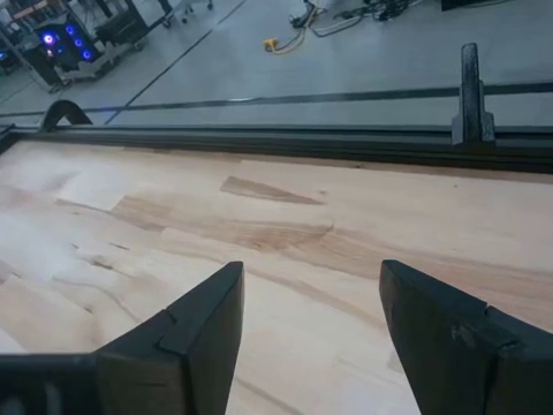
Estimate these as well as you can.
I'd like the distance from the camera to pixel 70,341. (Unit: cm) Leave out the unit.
25.5
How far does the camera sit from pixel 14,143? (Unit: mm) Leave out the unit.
648
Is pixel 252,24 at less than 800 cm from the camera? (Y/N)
Y
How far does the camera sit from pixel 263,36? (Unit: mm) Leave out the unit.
2983
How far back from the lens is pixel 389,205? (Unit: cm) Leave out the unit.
23.5
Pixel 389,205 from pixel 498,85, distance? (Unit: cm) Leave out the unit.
162.1
